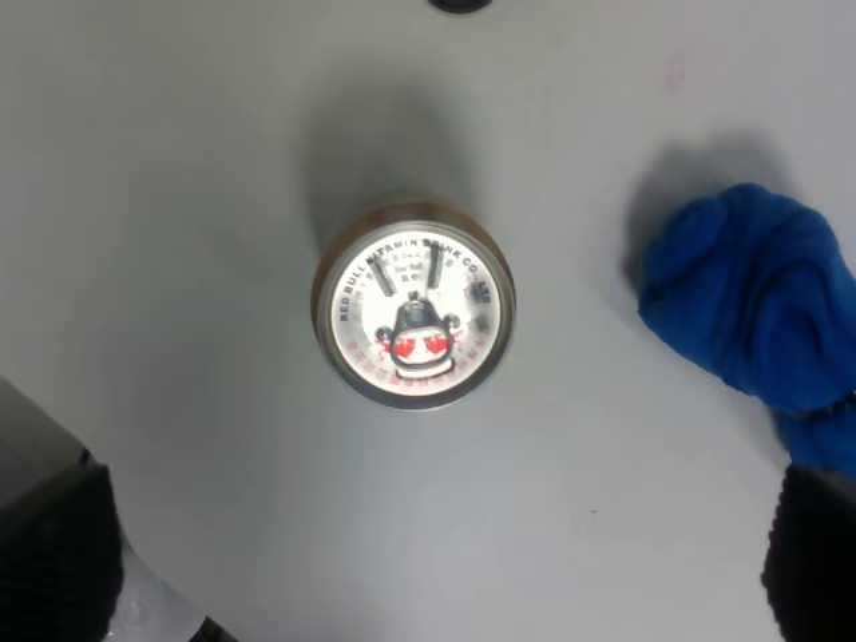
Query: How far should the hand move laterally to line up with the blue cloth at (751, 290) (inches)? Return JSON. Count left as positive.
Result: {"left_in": -4.5}
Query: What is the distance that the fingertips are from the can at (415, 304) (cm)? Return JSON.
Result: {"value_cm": 12.7}
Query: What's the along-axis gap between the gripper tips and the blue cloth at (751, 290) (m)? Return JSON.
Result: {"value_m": 0.163}
